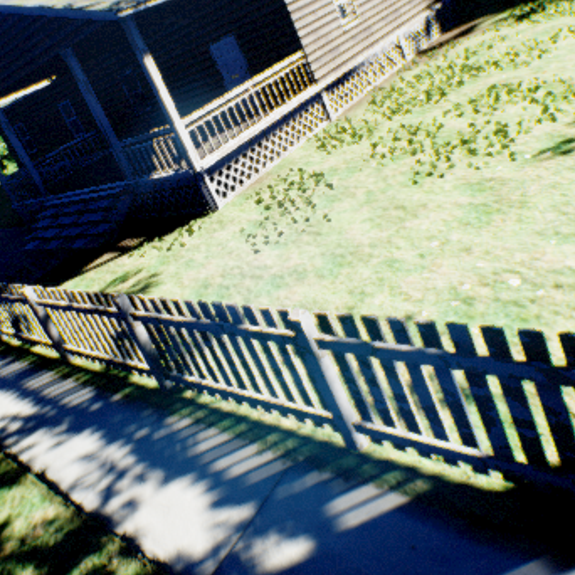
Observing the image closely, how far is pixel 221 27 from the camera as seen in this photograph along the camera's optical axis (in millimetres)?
14377

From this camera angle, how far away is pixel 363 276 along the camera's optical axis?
22.5 ft

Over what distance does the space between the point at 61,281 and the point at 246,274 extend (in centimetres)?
543

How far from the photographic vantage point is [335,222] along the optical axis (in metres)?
8.56

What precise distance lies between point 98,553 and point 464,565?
276 centimetres

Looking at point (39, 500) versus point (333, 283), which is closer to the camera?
point (39, 500)

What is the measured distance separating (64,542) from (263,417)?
6.48 ft

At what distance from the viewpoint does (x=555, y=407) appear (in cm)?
331

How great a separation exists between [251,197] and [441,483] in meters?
8.12

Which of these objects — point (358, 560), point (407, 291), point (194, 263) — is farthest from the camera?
point (194, 263)

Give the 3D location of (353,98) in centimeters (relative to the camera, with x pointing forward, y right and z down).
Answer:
(1529, 192, -554)

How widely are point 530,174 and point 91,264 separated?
872 cm

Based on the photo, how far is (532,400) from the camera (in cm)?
447

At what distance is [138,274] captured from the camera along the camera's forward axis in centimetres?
995

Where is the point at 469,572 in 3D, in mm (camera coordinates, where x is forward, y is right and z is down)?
(3522, 988, 1546)

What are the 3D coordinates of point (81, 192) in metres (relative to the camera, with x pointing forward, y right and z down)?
(14.06, -5.69, -2.61)

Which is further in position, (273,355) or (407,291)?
(407,291)

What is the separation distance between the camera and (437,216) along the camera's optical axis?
24.5ft

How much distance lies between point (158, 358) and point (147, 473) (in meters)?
1.30

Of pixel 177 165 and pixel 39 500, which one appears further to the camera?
pixel 177 165

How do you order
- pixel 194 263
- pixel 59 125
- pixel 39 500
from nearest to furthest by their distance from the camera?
pixel 39 500, pixel 194 263, pixel 59 125

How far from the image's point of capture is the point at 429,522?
12.6 ft

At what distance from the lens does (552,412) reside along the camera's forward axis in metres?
3.35
